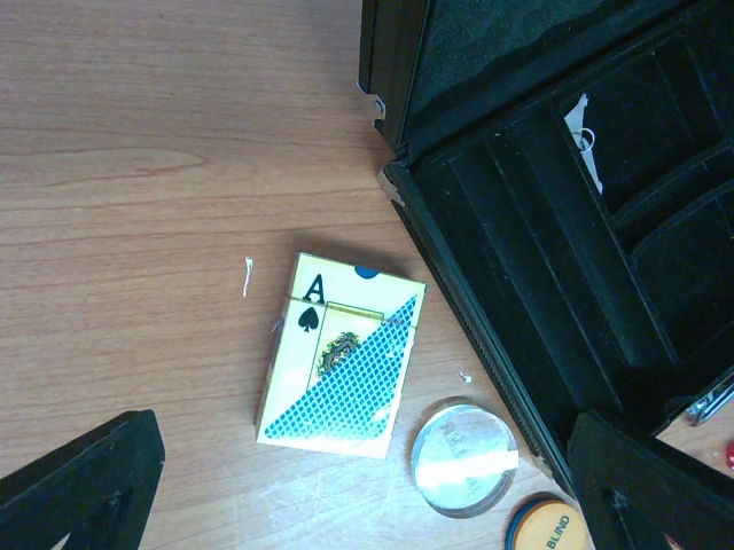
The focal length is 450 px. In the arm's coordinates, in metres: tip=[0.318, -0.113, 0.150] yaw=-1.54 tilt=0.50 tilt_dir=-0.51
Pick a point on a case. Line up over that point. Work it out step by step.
Case: at (559, 178)
Where the gripper would land: (298, 349)
Error right in the picture ≈ 0.144 m
Error up in the picture ≈ 0.087 m
Picture right, in the arm's axes = (cos(yaw), sin(yaw)) = (cos(-1.54), sin(-1.54)) = (0.031, -1.000)
Picture up, in the arm's axes = (-sin(yaw), cos(yaw)) = (1.000, 0.031)
Move = error right × picture right + error up × picture up = 0.144 × (0.031, -1.000) + 0.087 × (1.000, 0.031) = (0.091, -0.141) m
Target = tip + move = (0.318, -0.113) + (0.091, -0.141) = (0.409, -0.254) m
Length of the move = √(0.091² + (-0.141)²) = 0.168 m
Lined up before the move (within 0.02 m)? 0.168 ≥ 0.02, so no
